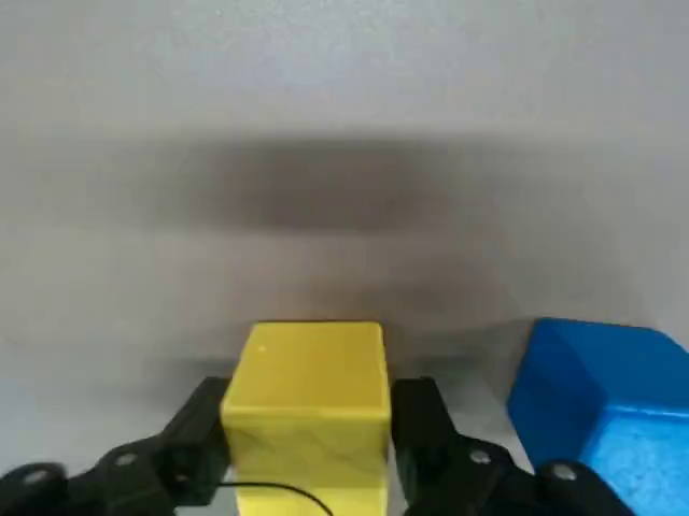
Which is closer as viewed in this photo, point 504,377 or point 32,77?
point 32,77

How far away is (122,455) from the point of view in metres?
0.100

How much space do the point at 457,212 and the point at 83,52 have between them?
0.128m

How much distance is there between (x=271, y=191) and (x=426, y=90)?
2.35 inches

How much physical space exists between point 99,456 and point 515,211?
0.210m

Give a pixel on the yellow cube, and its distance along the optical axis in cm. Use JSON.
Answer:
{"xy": [309, 392], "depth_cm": 11.8}

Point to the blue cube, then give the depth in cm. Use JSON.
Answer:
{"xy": [603, 409], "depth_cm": 11.7}

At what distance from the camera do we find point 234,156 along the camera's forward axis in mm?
137

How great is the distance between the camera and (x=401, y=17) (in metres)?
0.121

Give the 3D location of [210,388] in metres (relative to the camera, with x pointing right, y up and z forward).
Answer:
(-0.044, -0.040, 0.132)

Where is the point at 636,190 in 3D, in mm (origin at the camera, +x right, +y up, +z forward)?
(99, 25, 141)

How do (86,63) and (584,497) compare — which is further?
(86,63)

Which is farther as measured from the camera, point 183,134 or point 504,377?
point 504,377

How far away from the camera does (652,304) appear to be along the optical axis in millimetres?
159

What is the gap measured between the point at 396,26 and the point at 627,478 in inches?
5.96

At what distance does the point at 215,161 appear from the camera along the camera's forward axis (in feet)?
0.452

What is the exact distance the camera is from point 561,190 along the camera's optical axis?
14.1 centimetres

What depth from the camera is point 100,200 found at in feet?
0.469

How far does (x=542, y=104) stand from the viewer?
0.130 metres
